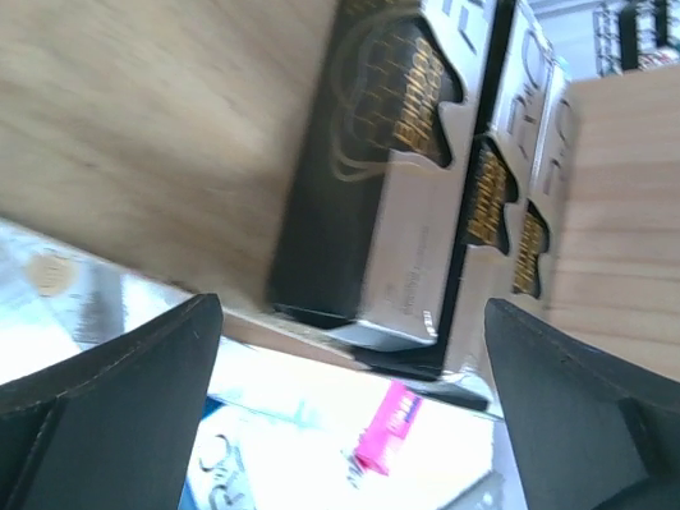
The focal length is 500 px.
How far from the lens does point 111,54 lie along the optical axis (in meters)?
0.127

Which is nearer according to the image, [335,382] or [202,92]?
[202,92]

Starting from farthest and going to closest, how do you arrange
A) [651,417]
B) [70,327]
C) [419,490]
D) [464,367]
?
[419,490] → [70,327] → [464,367] → [651,417]

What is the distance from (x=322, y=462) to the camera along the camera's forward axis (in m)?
0.518

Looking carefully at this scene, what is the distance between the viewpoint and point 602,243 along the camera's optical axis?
0.255 meters

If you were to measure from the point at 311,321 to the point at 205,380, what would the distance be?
0.038 meters

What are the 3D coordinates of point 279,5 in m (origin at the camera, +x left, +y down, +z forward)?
(0.020, -0.084, 0.168)

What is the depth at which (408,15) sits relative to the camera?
0.543 feet

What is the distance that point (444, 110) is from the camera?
6.94 inches

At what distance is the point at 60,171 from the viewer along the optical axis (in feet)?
0.392

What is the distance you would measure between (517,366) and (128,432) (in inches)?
3.41

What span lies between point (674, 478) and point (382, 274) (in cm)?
9.9

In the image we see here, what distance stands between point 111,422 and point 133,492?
0.018 meters

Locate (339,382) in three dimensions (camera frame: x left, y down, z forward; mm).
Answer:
(0, 135, 532)

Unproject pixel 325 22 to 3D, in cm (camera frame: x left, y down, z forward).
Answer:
(0.5, -8.6, 18.4)

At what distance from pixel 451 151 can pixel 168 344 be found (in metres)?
0.119

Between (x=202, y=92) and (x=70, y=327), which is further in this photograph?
(x=70, y=327)

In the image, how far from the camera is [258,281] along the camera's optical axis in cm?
16.7

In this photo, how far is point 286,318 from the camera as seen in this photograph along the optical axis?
170 millimetres

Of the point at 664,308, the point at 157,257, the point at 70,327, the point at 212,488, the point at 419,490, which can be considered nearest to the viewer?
the point at 157,257

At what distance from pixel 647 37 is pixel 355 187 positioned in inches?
23.45

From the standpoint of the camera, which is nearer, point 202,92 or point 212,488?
point 202,92

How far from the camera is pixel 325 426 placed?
51.9 cm
